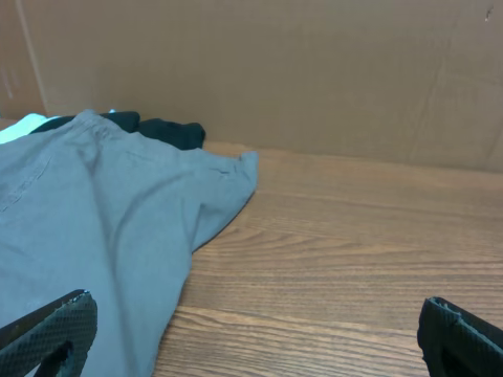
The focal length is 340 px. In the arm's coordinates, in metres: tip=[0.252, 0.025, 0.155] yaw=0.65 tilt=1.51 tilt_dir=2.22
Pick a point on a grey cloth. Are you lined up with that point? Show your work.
Grey cloth: pixel (71, 208)
Where the gripper would land if lowered vertically: below the picture
Error right in the picture ≈ -0.163 m
Error up in the picture ≈ 0.193 m
Picture right, in the arm's axes = (cos(yaw), sin(yaw)) = (cos(0.65), sin(0.65)) = (0.796, 0.605)
Picture up, in the arm's axes = (-sin(yaw), cos(yaw)) = (-0.605, 0.796)
Move = error right × picture right + error up × picture up = -0.163 × (0.796, 0.605) + 0.193 × (-0.605, 0.796) = (-0.247, 0.055) m
Target = tip + move = (0.252, 0.025) + (-0.247, 0.055) = (0.005, 0.080) m
Distance to move = √((-0.247)² + 0.055²) = 0.253 m
Lined up (within 0.02 m)? 0.253 ≥ 0.02, so no
